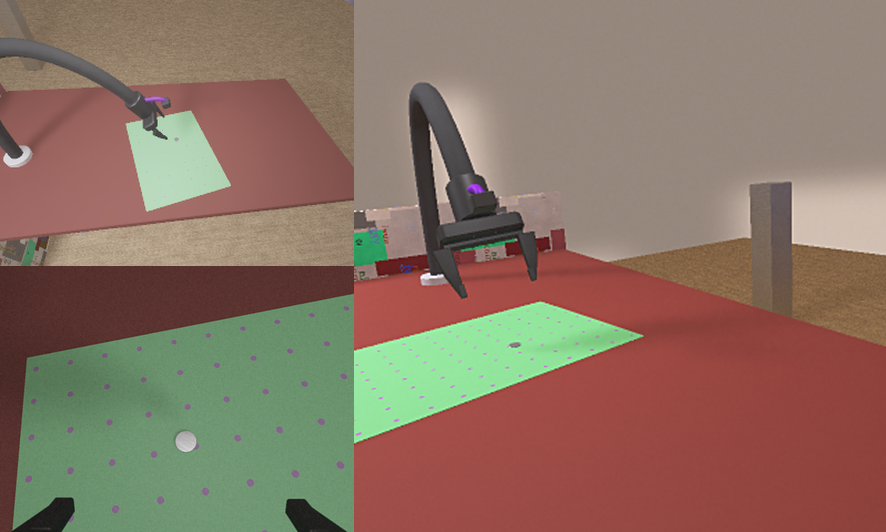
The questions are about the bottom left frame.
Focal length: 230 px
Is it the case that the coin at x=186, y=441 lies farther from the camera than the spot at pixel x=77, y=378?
No.
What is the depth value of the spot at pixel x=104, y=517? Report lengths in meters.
0.185 m.
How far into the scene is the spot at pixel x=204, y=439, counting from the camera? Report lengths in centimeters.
20.2 cm.
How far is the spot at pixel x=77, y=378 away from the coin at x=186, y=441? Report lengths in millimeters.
130 mm.
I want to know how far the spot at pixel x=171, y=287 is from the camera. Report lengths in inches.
10.8 in.
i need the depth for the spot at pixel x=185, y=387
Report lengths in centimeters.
22.3 cm.
